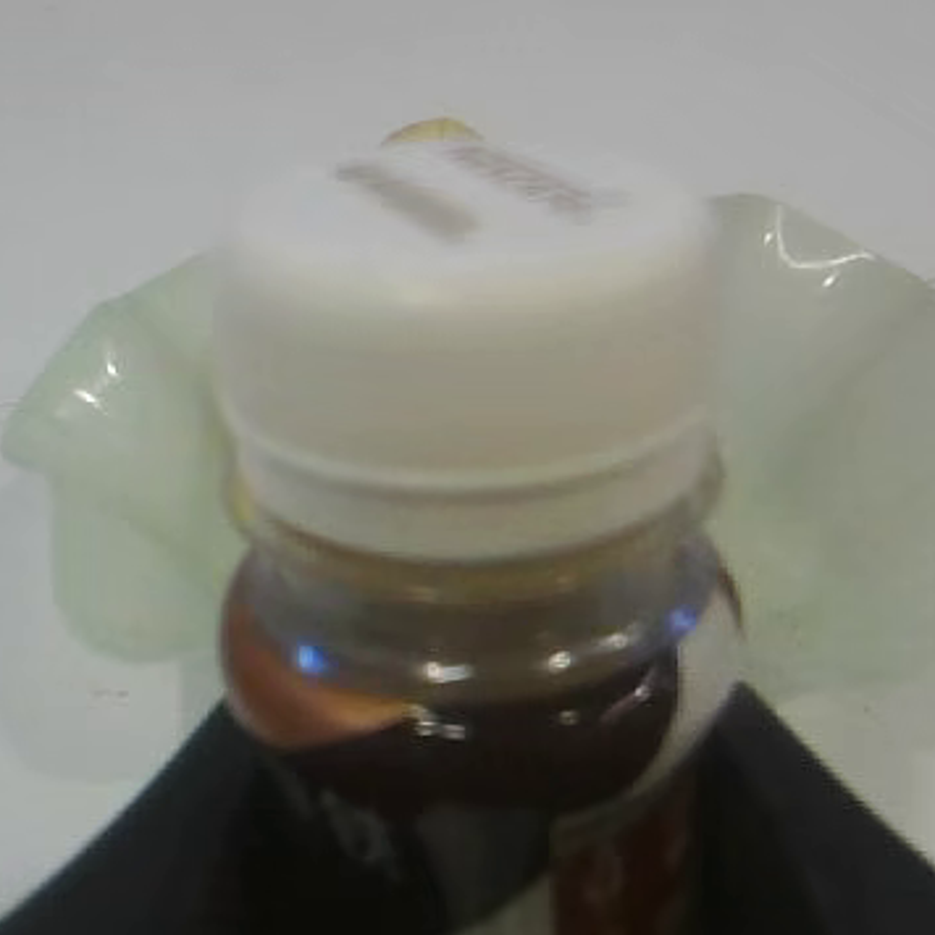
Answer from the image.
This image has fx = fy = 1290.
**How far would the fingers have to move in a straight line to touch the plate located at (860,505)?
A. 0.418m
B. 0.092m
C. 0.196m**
C

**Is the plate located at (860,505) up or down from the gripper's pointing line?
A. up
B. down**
B

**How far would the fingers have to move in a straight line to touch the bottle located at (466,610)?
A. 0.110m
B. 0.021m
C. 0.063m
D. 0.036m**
D

